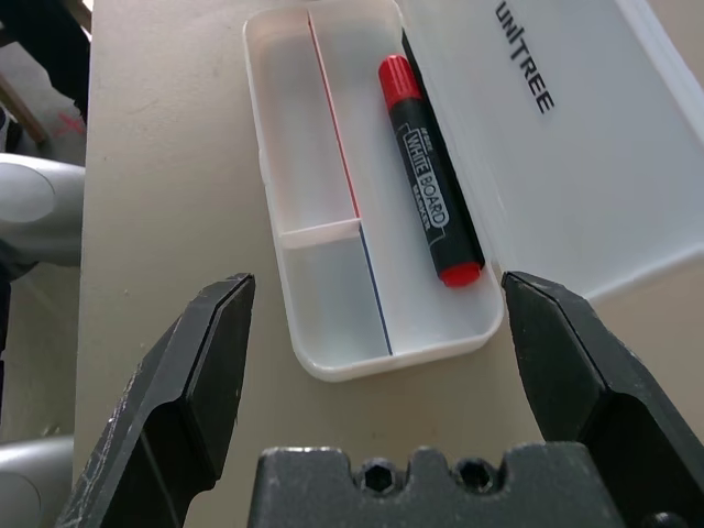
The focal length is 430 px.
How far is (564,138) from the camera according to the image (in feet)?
0.482

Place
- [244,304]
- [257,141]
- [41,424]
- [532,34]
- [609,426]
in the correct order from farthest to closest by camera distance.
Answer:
[41,424]
[257,141]
[532,34]
[244,304]
[609,426]

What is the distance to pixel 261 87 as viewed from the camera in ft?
0.780

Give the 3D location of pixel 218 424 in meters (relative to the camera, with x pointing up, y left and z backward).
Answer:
(-0.033, 0.026, -0.089)

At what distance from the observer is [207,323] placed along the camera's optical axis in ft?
0.297

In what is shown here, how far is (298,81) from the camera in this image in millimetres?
238

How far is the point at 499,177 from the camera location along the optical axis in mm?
179

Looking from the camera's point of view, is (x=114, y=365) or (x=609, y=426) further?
(x=114, y=365)

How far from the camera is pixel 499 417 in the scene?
0.173 m

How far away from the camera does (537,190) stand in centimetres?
15.9

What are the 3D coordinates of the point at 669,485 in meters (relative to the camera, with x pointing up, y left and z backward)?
(-0.034, -0.050, -0.067)

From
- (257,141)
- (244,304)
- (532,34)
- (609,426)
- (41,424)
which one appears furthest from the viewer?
(41,424)

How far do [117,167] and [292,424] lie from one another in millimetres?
159

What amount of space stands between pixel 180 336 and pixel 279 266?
11.0 centimetres

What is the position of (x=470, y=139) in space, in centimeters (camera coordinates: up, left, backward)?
(5.6, -5.6, -19.5)

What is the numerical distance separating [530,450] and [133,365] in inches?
6.79

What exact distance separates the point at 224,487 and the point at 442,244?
130mm

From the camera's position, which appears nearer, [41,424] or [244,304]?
[244,304]

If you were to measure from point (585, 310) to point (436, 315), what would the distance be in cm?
8.7

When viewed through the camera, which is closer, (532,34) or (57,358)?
(532,34)

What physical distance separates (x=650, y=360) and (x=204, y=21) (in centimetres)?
29.7

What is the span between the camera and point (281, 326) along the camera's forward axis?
0.191m

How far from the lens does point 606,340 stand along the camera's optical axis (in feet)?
0.282
